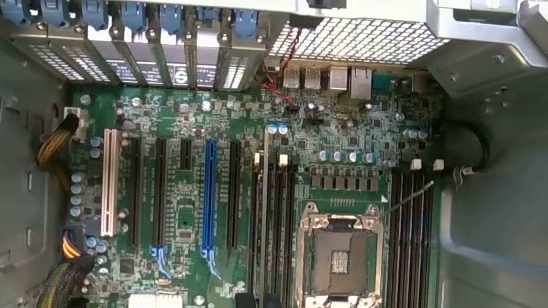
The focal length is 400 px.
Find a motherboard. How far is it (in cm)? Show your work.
Pixel: (211, 196)
Edge pixels: (68, 222), (437, 213)
Size in the image = √((437 − 68)² + (222 − 213)²) = 369 px
Physical size ≈ 32.0 cm
Depth = focal length × physical size ÷ size in the image = 400 × 32.0 ÷ 369 = 34.7 cm
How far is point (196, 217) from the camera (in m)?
0.335
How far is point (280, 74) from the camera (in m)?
0.327
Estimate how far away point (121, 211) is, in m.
0.326
